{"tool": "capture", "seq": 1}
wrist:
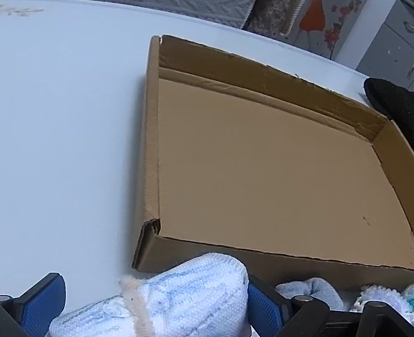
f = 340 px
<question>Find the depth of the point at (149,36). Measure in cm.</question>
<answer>43.3 centimeters</answer>
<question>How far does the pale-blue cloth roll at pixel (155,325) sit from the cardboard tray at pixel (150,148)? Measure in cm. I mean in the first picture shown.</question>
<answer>10.3 centimeters</answer>
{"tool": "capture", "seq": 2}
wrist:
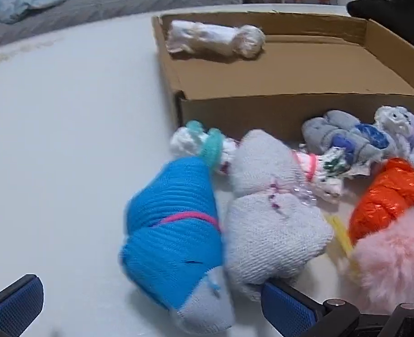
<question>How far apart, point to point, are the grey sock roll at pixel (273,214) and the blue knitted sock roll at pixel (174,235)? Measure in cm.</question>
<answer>4.7 centimeters</answer>
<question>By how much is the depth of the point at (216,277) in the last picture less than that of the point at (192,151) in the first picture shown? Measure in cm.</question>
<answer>15.8 centimeters</answer>
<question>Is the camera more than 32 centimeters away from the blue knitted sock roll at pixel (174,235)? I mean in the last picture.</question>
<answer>No</answer>
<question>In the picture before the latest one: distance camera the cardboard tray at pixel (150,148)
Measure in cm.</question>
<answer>18.5 centimeters</answer>
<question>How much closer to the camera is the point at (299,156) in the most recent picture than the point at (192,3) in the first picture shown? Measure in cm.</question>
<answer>87.8 centimeters</answer>
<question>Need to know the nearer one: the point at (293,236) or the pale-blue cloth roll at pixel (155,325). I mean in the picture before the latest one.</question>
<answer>The pale-blue cloth roll at pixel (155,325)</answer>
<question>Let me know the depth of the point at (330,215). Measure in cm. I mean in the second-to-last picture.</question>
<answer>30.6 centimeters</answer>
